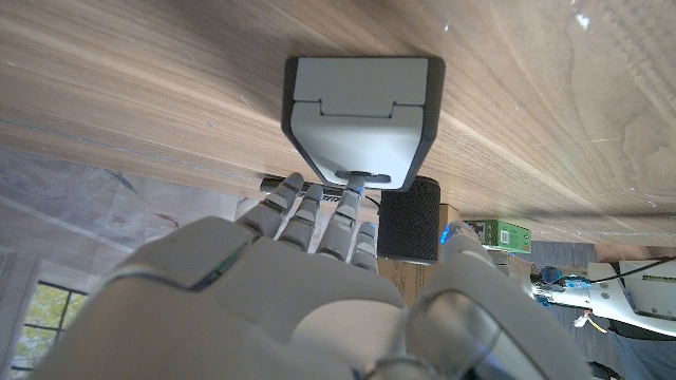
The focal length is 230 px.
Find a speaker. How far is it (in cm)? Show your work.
Pixel: (409, 207)
Opposite edges: (380, 217), (439, 221)
Apparent size = √((439 − 380)² + (221 − 217)²) = 59 px
Physical size ≈ 7.5 cm
Depth = focal length × physical size ÷ apparent size = 230 × 7.5 ÷ 59 = 29.2 cm
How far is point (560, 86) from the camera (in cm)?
12.7
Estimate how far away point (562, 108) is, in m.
0.145
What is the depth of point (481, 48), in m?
0.111
